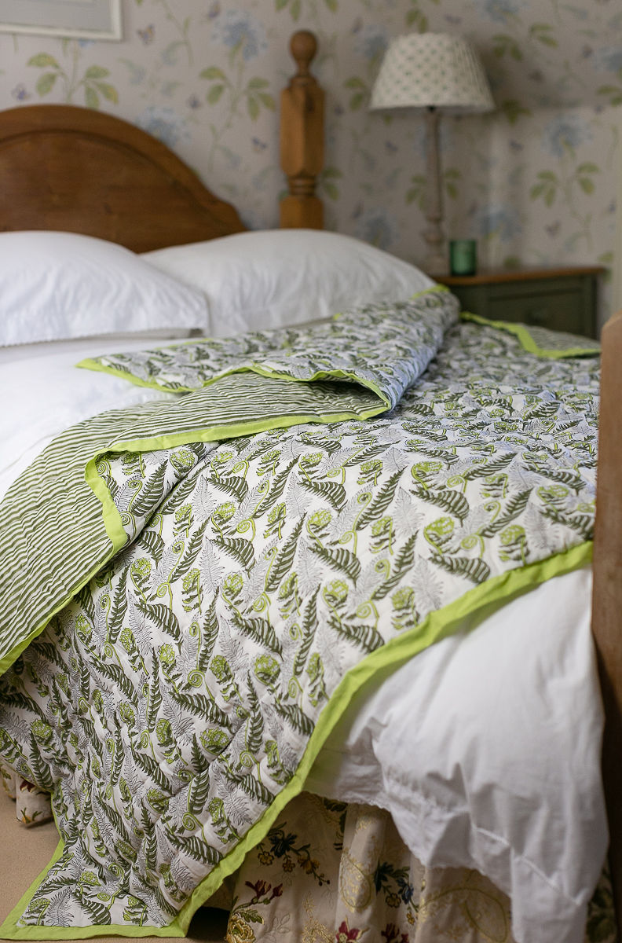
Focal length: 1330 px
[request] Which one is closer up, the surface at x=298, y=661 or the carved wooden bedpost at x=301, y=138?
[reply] surface at x=298, y=661
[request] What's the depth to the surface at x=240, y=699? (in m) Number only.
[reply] 1.76
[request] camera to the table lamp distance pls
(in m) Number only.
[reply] 2.93
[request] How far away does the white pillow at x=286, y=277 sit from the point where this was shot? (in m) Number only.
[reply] 2.59
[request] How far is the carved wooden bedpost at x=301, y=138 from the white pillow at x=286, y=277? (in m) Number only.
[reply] 0.51
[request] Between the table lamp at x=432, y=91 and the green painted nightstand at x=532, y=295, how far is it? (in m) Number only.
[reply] 0.53
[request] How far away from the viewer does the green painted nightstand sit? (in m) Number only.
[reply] 3.11
